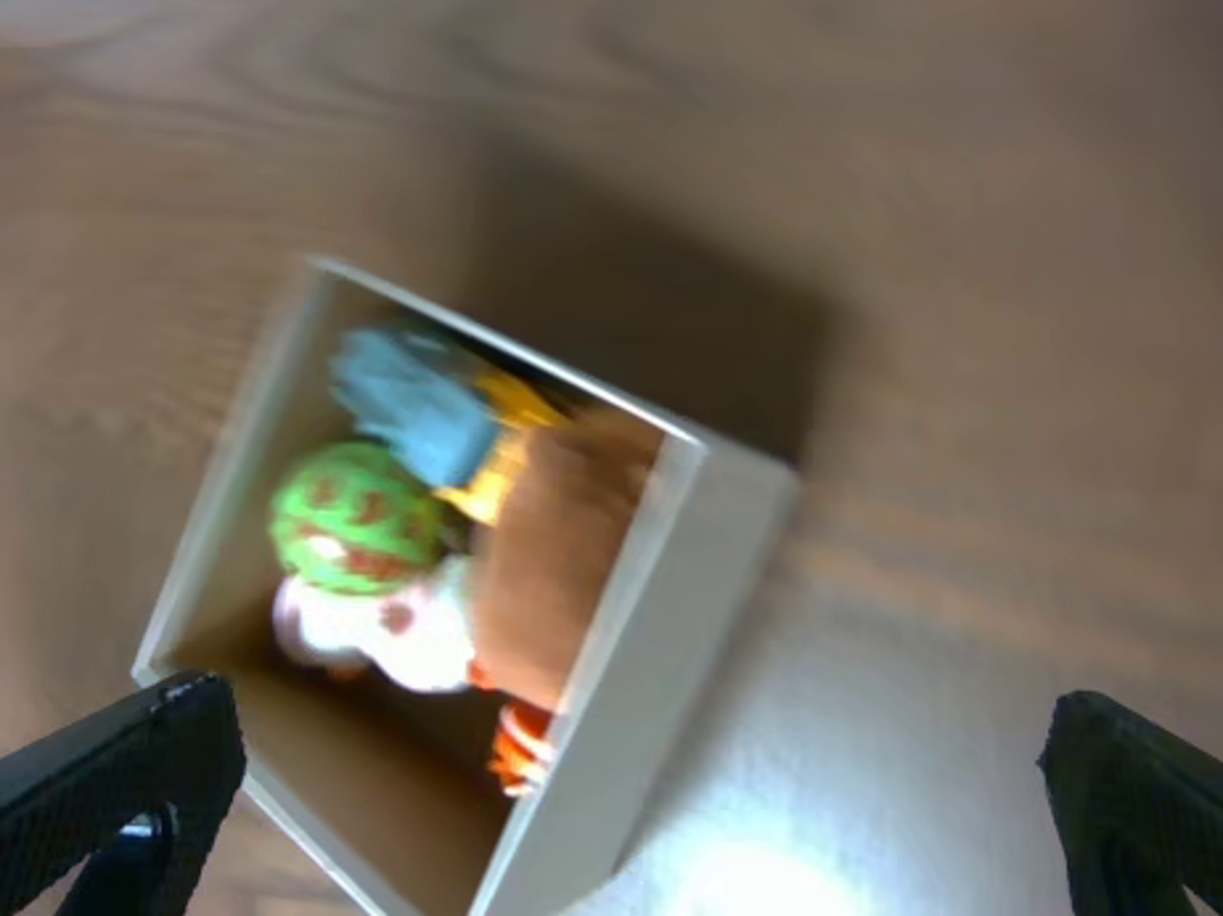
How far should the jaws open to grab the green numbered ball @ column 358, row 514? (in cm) That'd be about 6.2 cm.
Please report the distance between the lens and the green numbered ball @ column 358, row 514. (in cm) I'd say 33.0 cm.
